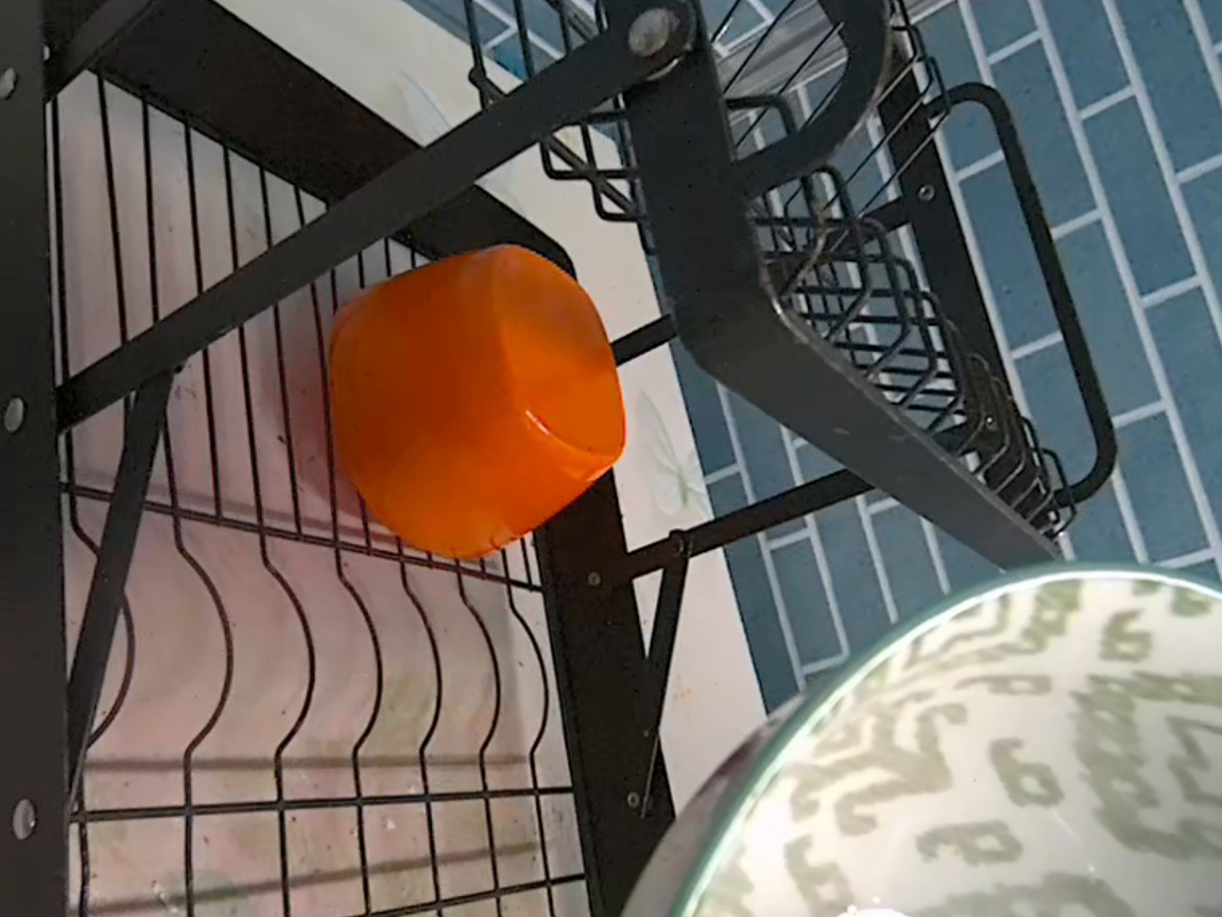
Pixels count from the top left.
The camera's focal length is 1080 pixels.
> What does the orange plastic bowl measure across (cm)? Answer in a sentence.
I'd say 11.5 cm.
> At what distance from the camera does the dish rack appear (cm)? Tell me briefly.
Close to 37.4 cm.
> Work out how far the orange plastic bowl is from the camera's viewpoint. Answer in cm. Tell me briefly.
Depth: 40.2 cm.
